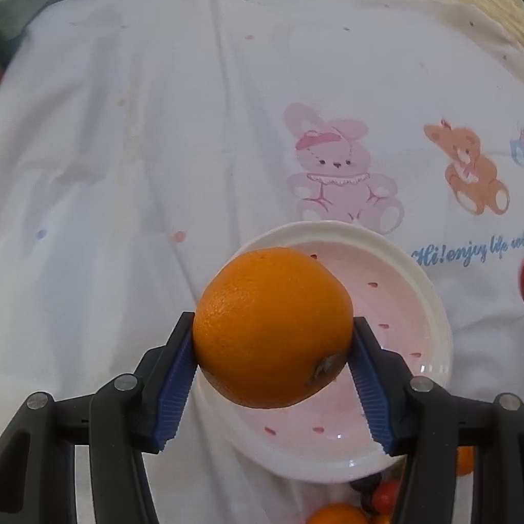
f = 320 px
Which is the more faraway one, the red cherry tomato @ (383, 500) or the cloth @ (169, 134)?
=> cloth
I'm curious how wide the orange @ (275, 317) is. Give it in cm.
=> 5.5
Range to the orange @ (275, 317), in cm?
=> 9.0
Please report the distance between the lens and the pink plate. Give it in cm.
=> 19.6
